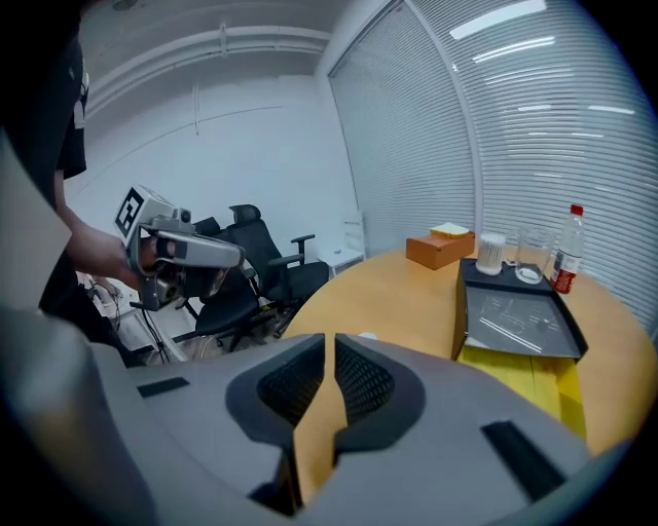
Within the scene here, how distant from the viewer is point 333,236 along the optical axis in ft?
5.850

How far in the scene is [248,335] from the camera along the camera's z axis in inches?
48.72

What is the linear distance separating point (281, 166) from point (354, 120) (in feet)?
2.679

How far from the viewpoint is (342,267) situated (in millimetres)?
1623

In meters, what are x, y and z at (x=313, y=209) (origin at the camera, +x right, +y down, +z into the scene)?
(-0.183, -0.546, 1.596)

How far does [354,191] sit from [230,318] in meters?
1.562

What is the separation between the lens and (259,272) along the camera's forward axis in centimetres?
109.8

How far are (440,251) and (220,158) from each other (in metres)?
1.815

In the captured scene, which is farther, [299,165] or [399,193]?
[299,165]

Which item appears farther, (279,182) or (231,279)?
(279,182)

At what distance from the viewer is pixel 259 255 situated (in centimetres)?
116.3

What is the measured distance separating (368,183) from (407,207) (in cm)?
46.1

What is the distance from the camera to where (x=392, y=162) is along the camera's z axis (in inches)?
38.28

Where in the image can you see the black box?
[514, 312]

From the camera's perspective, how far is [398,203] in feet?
3.519

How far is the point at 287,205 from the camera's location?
1.489 m

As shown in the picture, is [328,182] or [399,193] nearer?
[399,193]

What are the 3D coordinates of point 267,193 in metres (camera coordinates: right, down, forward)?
(-0.611, -0.652, 1.386)
